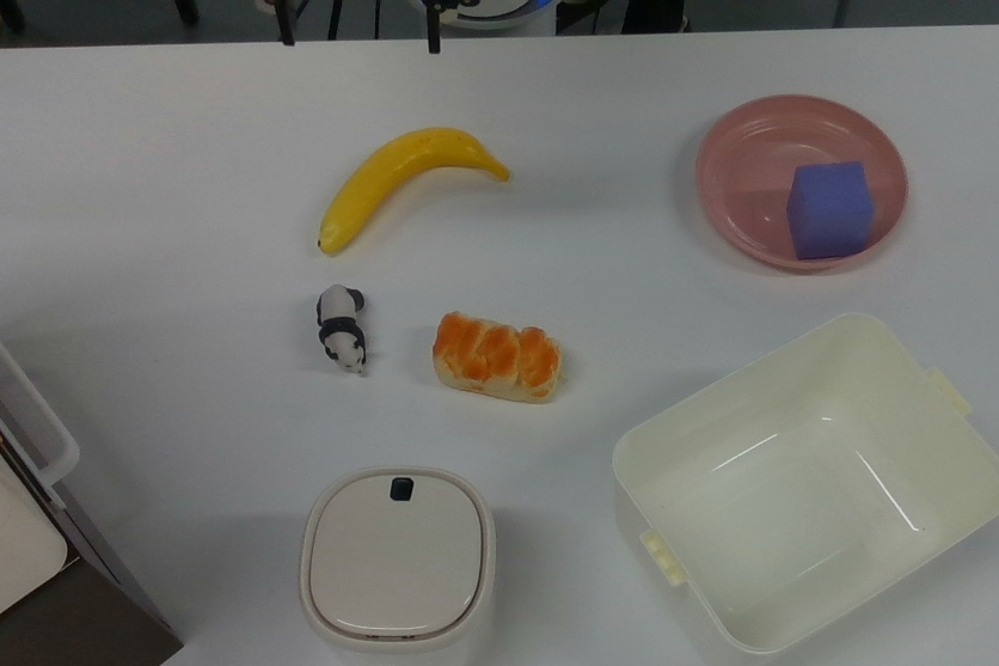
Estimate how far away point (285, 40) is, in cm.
67.4
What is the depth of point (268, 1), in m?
0.649
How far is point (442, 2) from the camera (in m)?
0.643
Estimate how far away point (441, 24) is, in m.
0.667
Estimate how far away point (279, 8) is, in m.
0.649
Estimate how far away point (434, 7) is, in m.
0.647
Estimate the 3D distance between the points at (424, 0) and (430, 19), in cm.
1.8
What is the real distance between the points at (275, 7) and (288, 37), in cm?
2.8
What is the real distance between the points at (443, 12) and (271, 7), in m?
0.104
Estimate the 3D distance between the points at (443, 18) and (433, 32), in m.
0.012
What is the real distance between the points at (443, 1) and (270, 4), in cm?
10.7
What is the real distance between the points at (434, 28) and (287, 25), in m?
0.093
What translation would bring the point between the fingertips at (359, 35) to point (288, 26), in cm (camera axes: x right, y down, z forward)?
-4.2, -0.1, -1.2
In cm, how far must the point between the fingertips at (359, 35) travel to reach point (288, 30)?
4.4
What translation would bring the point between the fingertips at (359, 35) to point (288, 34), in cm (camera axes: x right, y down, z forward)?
-4.2, 0.3, -1.1
